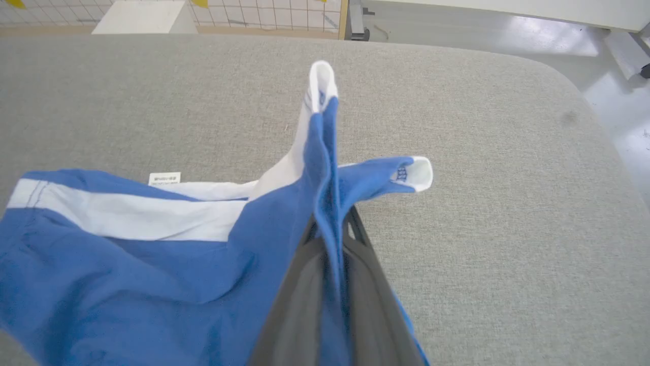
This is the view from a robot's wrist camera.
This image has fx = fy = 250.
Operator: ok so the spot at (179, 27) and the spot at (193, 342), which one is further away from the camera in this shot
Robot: spot at (179, 27)
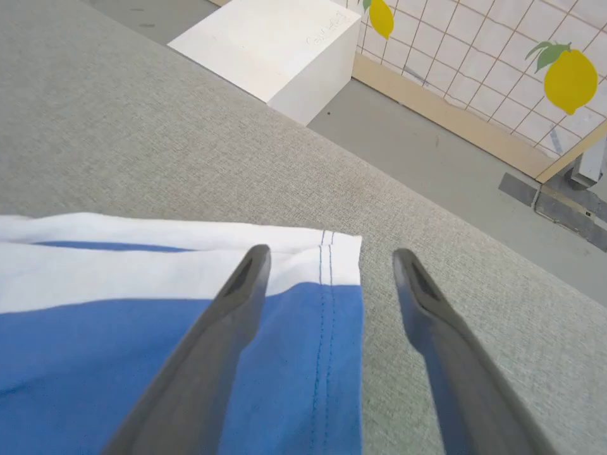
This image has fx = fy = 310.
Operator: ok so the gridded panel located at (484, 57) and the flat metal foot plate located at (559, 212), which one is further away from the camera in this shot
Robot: flat metal foot plate
